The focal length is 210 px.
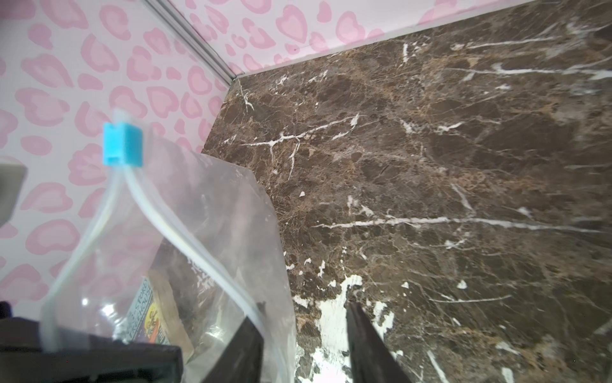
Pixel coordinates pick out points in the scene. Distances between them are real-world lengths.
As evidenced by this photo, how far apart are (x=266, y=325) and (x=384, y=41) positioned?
461mm

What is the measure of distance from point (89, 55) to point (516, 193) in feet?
2.447

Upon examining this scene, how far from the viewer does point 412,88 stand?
1.047ft

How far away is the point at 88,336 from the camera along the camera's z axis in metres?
0.103

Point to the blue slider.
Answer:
(122, 144)

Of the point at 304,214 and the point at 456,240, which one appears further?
the point at 304,214

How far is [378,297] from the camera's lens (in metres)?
0.249

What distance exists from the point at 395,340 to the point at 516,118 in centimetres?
26.4

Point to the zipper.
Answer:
[185, 232]

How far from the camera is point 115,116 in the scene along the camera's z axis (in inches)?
19.23

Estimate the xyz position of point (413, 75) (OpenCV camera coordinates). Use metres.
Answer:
(0.166, -0.166, 0.326)

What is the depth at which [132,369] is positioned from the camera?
9.6cm

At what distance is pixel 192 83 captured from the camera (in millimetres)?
607

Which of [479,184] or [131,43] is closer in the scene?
[479,184]

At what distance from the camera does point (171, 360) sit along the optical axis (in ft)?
0.347

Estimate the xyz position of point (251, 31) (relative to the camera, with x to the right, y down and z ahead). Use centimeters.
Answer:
(-12.4, -35.4, 50.9)

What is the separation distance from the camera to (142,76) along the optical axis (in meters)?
0.516

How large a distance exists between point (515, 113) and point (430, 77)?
0.374 ft

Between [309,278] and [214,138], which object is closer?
[309,278]
